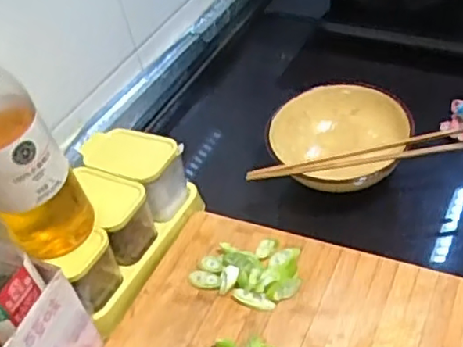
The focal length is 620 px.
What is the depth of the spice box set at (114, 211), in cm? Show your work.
Edges: (94, 133), (119, 321)
Physical size ≈ 21.8 cm
Size in the image = sqrt((119 - 94)^2 + (321 - 133)^2) = 190 px
Depth = focal length * physical size / size in the image = 620 * 21.8 / 190 = 71.1 cm
